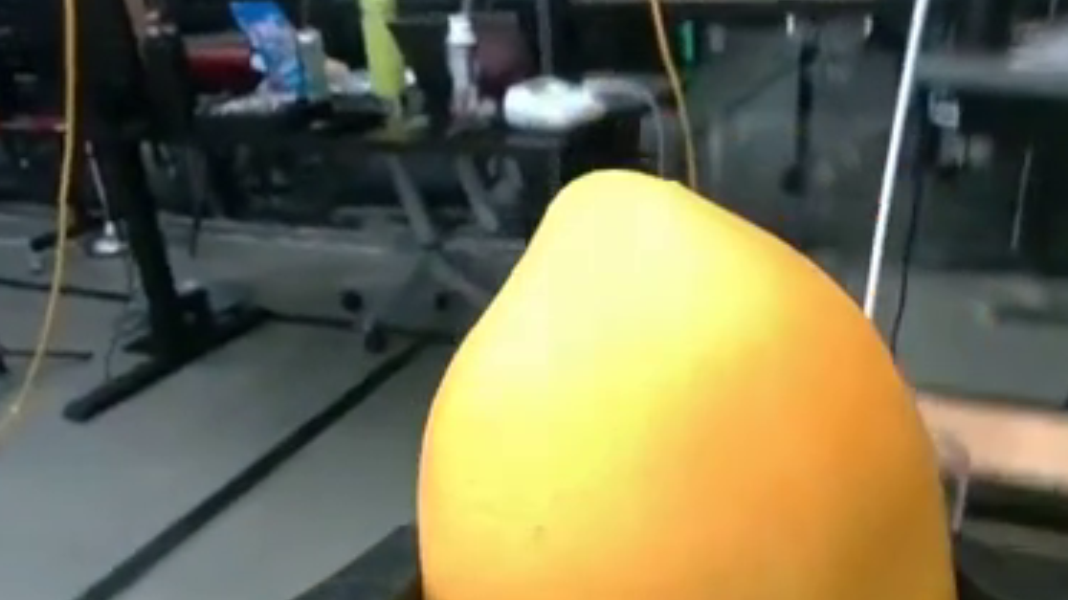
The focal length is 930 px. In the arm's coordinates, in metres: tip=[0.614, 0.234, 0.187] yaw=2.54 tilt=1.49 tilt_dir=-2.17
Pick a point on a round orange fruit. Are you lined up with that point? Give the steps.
Round orange fruit: pixel (687, 544)
Spot straight below the gripper: (688, 569)
Offset right in the image ≈ -0.003 m
Offset up in the image ≈ -0.026 m (measured in the arm's xy plane; from this camera angle, the point appears above the landing spot)
Image right, in the arm's axes = (cos(yaw), sin(yaw)) = (cos(2.54), sin(2.54)) = (-0.824, 0.566)
Image up, in the arm's axes = (-sin(yaw), cos(yaw)) = (-0.566, -0.824)
Move = offset right * image right + offset up * image up = -0.003 * (-0.824, 0.566) + (-0.026) * (-0.566, -0.824) = (0.017, 0.020) m
Target = tip + move = (0.614, 0.234) + (0.017, 0.020) = (0.631, 0.254) m
Length of the move = sqrt(0.017^2 + 0.020^2) = 0.026 m
Lined up (within 0.02 m)? 0.026 >= 0.02, so no
